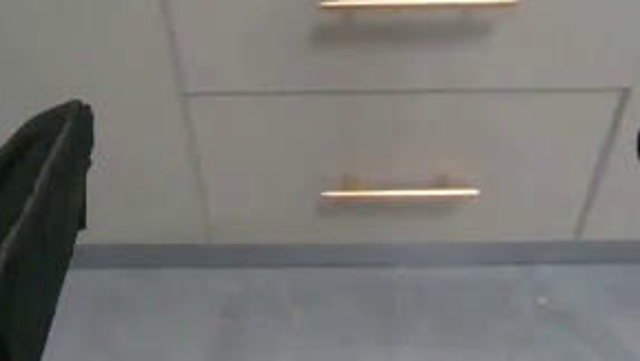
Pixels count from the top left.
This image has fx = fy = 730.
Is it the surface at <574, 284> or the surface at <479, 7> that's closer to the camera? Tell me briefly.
The surface at <479, 7> is closer to the camera.
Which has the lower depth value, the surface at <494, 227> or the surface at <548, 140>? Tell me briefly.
Going with the surface at <548, 140>.
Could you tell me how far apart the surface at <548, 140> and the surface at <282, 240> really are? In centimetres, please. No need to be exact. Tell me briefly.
My estimate is 32 cm.
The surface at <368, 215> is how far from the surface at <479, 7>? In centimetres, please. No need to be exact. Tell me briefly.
They're about 30 cm apart.
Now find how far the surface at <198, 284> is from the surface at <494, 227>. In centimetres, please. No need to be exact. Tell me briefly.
Around 36 cm, point to point.
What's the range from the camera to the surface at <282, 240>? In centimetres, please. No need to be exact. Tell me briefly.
85 cm.
